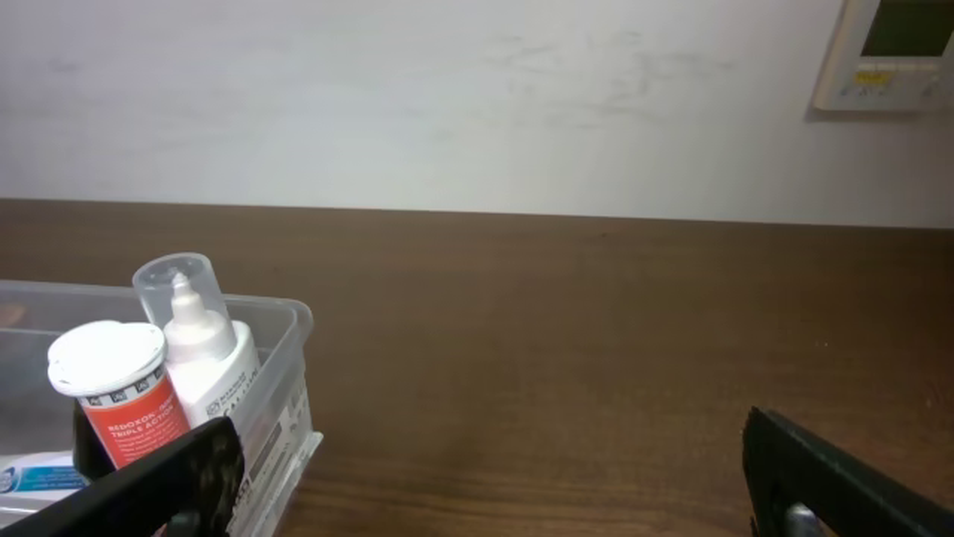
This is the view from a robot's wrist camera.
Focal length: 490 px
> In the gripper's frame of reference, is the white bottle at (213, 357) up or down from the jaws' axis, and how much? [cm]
The gripper should go 5.7 cm down.
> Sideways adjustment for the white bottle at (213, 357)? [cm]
My estimate is 11.8 cm to the left.
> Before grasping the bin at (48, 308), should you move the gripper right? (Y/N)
N
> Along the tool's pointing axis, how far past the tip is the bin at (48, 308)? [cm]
About 17.5 cm, forward only.
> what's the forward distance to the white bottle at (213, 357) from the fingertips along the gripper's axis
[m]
Approx. 0.109 m.
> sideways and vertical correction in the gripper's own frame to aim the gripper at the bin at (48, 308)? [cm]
It's 25.3 cm to the left and 6.9 cm down.
